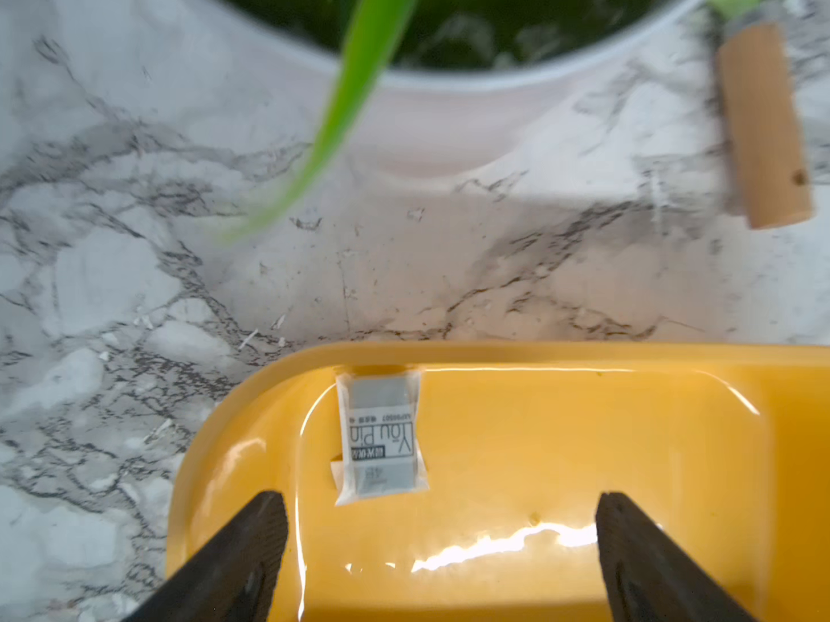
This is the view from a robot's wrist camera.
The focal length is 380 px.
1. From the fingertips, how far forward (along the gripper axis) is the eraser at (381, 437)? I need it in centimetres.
5.5 cm
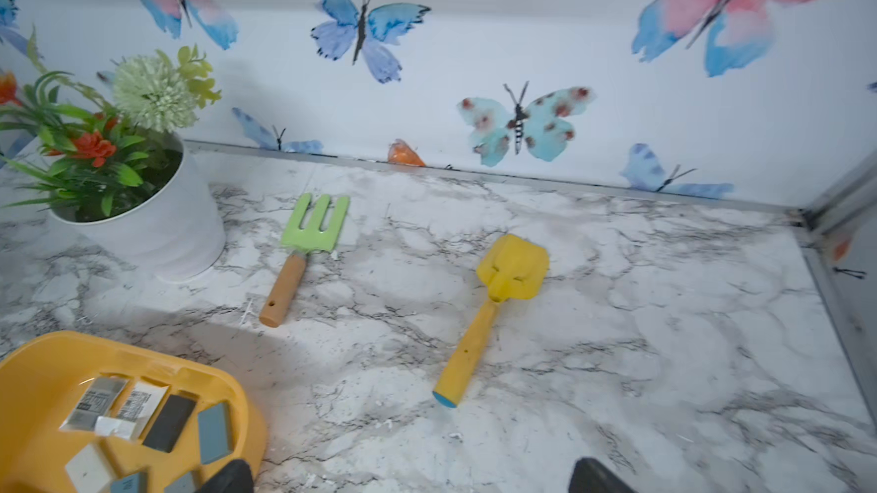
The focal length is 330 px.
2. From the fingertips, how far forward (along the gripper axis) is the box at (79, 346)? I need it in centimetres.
19.2 cm
